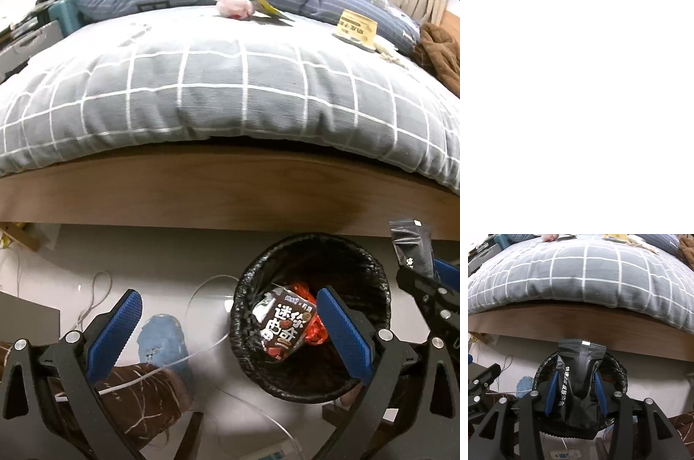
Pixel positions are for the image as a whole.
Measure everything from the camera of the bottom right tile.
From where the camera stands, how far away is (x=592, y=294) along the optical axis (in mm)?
137

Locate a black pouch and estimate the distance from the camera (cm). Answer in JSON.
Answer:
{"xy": [579, 359], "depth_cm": 11.7}

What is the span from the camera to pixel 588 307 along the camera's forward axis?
0.625 feet

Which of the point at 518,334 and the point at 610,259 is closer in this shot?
the point at 610,259

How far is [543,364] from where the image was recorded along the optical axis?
322mm

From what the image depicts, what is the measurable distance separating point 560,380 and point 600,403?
4.9cm

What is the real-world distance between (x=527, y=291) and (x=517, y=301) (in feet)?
0.133

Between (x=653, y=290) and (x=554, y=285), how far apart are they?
5.79 inches

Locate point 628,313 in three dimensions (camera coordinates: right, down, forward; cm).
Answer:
(8.9, -6.3, 18.1)

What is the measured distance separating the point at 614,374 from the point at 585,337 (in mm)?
148

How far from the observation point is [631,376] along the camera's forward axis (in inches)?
21.09

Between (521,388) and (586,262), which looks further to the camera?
(521,388)

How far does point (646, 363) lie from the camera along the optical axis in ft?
1.825

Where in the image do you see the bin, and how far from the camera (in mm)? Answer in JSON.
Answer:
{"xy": [619, 371], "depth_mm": 296}

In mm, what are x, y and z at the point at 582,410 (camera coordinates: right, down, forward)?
(2, 63, 93)

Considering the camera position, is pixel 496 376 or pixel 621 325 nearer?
pixel 496 376

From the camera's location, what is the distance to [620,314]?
0.607ft

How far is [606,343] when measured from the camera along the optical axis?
1.001 ft

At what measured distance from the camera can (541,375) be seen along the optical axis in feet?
1.029
